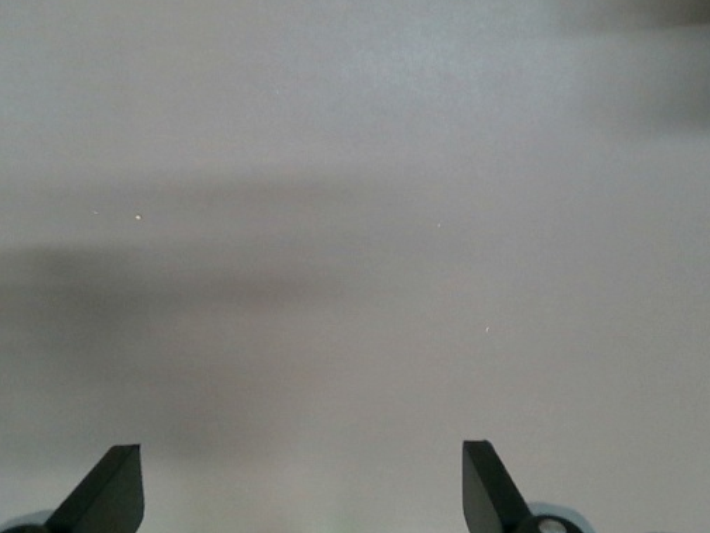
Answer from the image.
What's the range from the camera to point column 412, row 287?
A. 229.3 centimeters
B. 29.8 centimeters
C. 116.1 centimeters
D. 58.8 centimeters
D
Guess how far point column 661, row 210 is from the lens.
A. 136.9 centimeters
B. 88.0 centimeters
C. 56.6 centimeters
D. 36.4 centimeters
C
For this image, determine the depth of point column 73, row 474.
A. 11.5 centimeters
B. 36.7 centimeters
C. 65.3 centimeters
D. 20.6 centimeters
C
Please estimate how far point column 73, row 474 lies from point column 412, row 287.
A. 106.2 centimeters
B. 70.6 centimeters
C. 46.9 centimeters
C
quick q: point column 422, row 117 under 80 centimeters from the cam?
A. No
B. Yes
B
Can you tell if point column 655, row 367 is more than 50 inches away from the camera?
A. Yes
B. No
B
